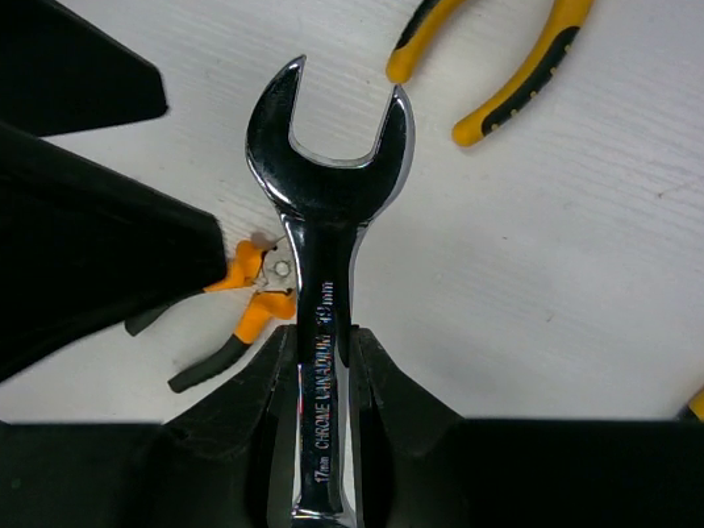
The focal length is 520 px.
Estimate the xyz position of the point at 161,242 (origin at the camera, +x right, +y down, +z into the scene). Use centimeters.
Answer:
(-2.9, -0.3, 7.7)

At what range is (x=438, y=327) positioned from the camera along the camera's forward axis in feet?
0.821

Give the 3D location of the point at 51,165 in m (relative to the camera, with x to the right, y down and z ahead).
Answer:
(-0.039, -0.013, 0.065)

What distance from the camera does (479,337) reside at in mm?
248

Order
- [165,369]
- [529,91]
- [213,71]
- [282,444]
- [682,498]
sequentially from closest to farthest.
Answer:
[682,498] < [282,444] < [529,91] < [213,71] < [165,369]

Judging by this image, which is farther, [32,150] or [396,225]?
[396,225]

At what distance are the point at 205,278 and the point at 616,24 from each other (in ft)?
0.641

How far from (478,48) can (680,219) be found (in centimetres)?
10.8

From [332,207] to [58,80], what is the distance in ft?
0.235

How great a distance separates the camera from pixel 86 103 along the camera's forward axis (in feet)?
0.408

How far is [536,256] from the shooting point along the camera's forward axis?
23.2 cm

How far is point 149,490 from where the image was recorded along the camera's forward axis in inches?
1.41

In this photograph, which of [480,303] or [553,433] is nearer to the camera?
[553,433]

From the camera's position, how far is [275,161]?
11.6 centimetres

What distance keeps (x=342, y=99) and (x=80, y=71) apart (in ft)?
0.421

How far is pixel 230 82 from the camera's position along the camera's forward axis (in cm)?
23.6

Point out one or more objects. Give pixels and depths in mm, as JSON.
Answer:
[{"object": "tabletop", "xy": [591, 281], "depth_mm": 231}, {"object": "silver wrench", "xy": [328, 203], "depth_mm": 120}]

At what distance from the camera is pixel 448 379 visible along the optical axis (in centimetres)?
25.7
